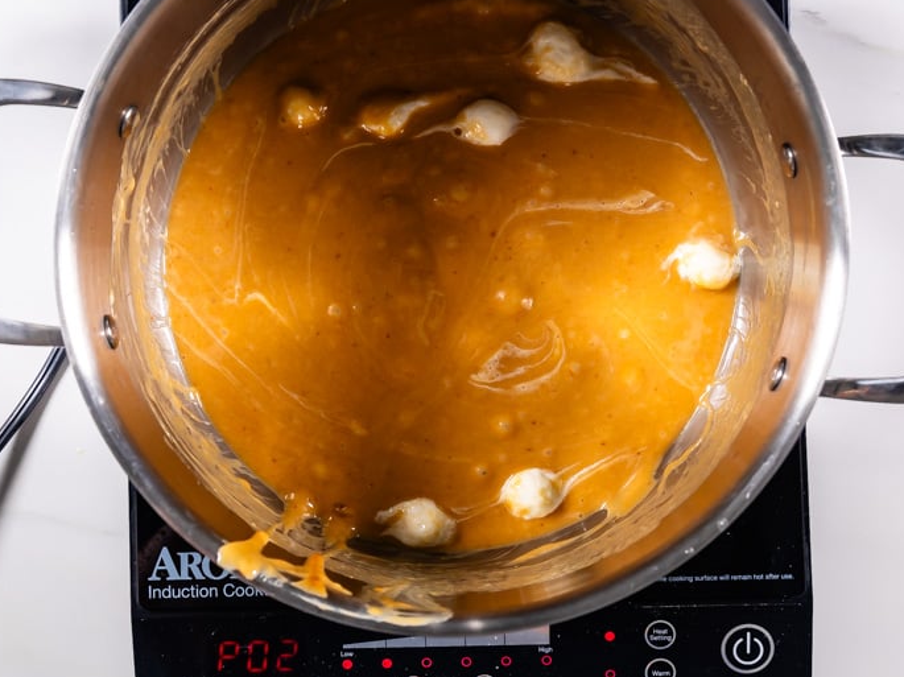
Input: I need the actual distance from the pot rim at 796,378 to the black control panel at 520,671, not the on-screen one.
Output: 0.171 m
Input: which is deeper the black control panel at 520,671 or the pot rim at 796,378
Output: the black control panel
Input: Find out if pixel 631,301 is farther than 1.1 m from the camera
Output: no
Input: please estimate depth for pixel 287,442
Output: 0.586 m
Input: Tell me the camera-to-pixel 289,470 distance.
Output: 0.585 m
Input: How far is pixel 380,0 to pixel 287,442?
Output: 0.170 m
